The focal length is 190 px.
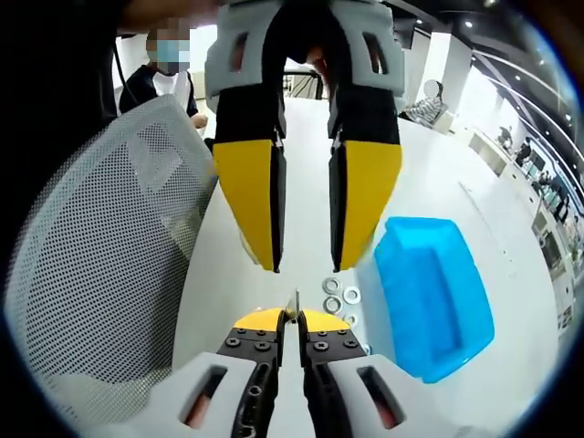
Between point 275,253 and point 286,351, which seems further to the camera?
point 286,351

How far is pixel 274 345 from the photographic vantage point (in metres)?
0.069

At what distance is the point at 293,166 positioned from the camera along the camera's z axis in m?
0.314

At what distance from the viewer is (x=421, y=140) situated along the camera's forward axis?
1.704ft

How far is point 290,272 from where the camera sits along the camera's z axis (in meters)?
0.194

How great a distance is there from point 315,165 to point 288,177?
0.060 metres

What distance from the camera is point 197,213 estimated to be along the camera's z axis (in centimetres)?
25.3

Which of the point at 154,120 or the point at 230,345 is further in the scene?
the point at 154,120

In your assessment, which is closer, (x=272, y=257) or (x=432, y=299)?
(x=272, y=257)

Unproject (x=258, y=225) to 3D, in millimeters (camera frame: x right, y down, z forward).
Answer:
(-11, 1, 63)

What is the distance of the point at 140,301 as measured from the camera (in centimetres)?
14.0

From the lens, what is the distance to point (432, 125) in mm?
1526

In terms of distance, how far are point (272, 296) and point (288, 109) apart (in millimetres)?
544

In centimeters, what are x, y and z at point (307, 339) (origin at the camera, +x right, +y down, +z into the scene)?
(0.7, 5.3, 7.6)

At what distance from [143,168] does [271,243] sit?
8.38 inches

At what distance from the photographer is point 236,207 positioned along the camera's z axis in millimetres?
62

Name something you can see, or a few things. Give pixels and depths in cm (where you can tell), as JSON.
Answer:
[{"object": "white table", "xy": [430, 173], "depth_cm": 36.8}, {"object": "blue container", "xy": [393, 273], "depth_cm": 16.8}, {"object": "tweezers", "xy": [295, 303]}]
